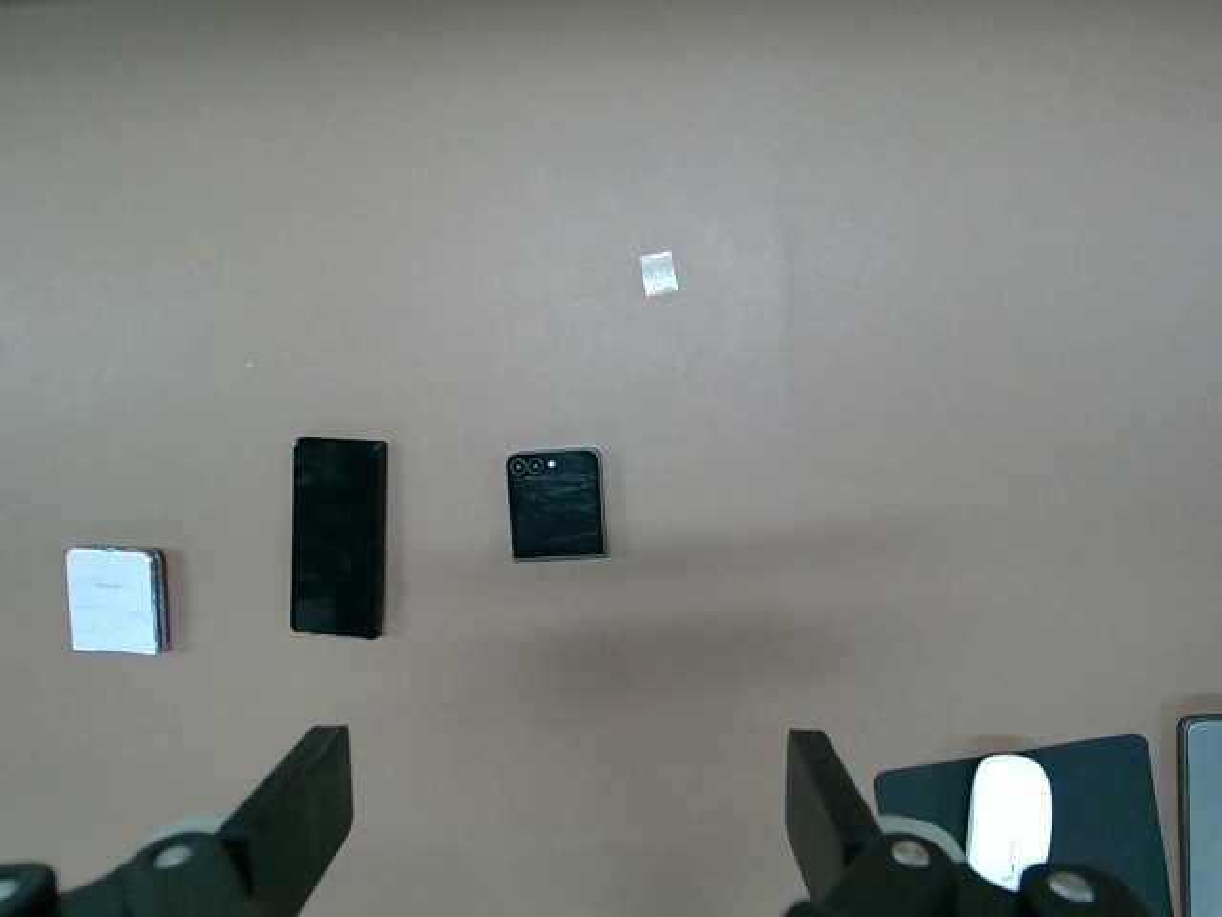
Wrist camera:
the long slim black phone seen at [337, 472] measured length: 6.2 inches.
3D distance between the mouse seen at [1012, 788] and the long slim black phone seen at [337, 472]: 22.5 inches.
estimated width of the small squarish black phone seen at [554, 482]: 2.8 inches.
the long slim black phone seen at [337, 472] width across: 3.0 inches.
